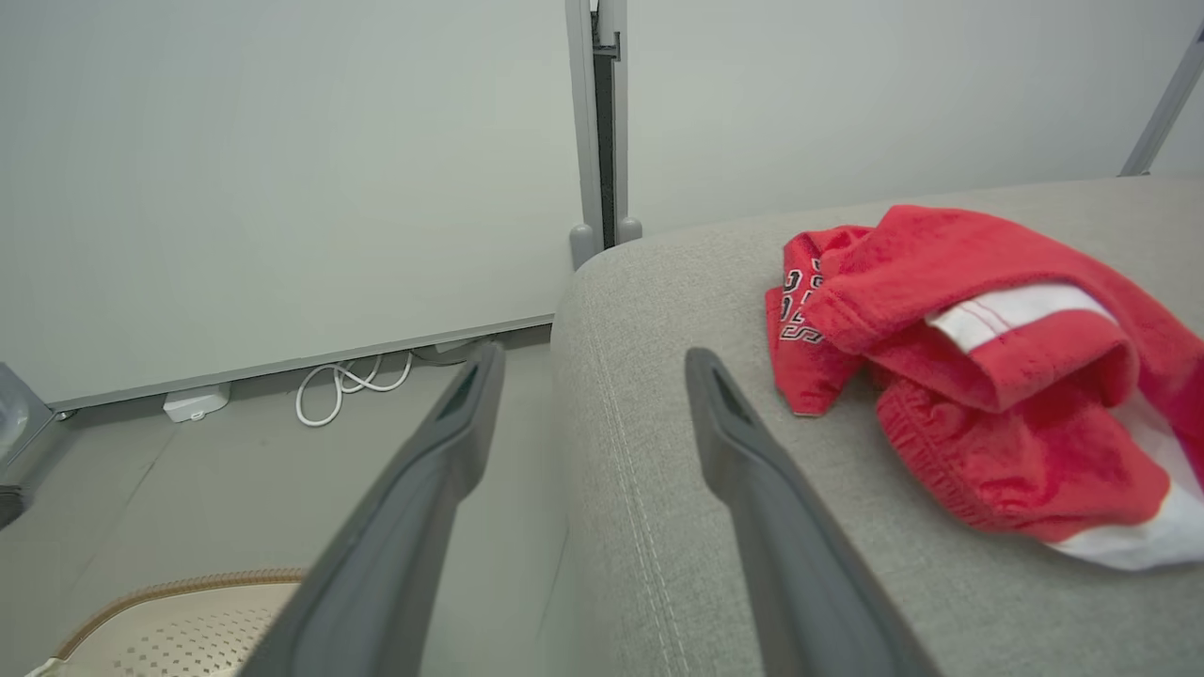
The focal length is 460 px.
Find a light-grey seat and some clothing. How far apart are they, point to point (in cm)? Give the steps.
Light-grey seat: at (1013, 609), depth: about 15.9 cm
Clothing: at (1038, 365), depth: about 15.0 cm
Offset across the image: about 9.1 cm
Depth offset = 15.9 - 15.0 = 0.9 cm
Straight-line distance = sqrt(offset across the image^2 + depth offset^2) = sqrt(9.1^2 + 0.9^2) = 9.1 cm
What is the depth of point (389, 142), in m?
0.598
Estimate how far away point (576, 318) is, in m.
0.392
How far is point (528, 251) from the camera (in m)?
0.736
